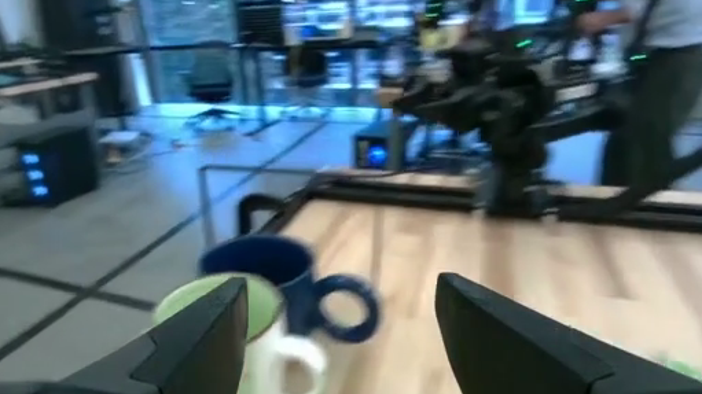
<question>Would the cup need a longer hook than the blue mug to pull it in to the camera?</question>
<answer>No</answer>
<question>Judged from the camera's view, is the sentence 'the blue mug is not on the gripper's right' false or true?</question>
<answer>True</answer>
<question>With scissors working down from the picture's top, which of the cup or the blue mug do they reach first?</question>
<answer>The blue mug</answer>
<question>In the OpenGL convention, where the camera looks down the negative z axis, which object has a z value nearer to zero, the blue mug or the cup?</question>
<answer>The cup</answer>
